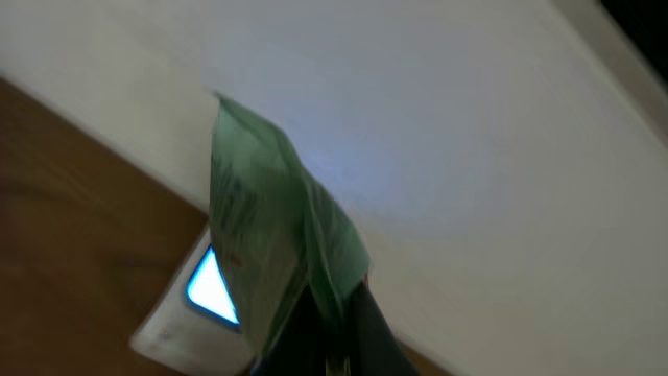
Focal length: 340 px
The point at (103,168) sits 353 millimetres from the camera.
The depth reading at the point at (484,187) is 301 millimetres.
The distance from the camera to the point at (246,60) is 277 millimetres.
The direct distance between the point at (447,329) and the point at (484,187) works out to 235 millimetres.
